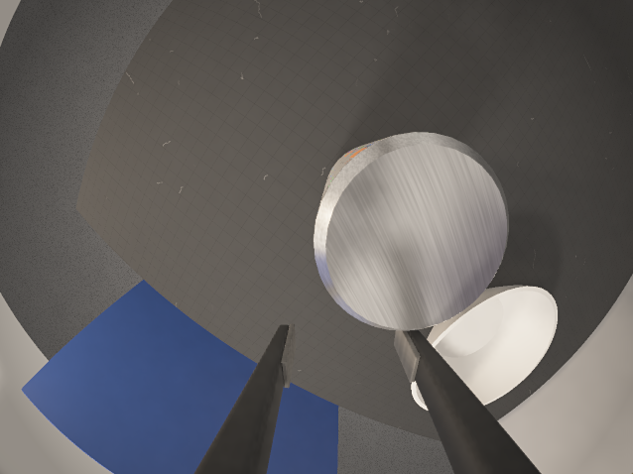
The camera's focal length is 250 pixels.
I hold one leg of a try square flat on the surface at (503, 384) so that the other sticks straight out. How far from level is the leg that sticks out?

26°

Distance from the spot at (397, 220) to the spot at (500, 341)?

24.4 cm

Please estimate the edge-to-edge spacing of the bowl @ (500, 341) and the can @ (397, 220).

5.4 cm

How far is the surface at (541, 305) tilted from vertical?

28°

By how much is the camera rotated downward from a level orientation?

71°

